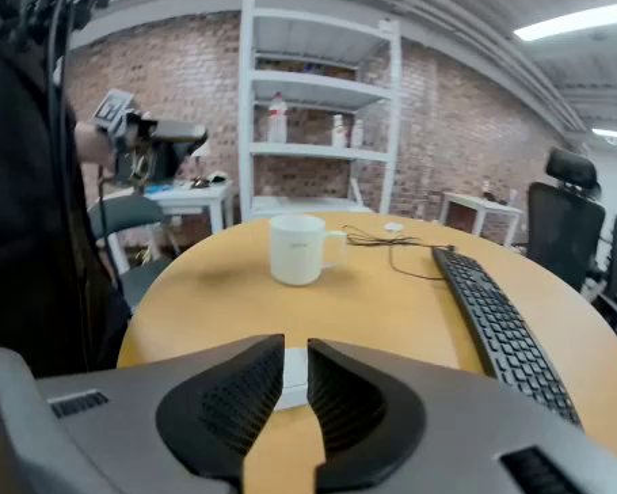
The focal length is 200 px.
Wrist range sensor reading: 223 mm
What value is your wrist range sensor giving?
My wrist range sensor reads 223 mm.

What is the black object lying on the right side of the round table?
A computer keyboard

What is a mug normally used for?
Holding drinks

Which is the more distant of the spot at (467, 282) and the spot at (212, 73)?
spot at (212, 73)

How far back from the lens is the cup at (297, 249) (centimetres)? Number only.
28.8

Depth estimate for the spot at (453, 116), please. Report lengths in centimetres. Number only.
172.8

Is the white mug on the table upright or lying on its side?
Upright

